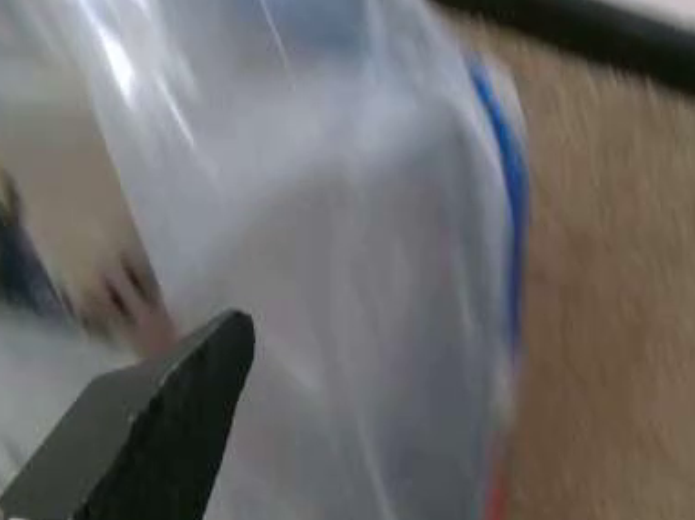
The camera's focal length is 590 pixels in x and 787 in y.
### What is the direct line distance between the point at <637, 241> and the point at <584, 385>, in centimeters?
8.1

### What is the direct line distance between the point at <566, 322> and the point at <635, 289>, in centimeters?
4.8

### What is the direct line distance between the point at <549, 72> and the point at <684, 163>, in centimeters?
10.7

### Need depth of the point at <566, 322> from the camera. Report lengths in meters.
0.377

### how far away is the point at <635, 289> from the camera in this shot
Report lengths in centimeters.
36.6

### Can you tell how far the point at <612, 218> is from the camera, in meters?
0.382

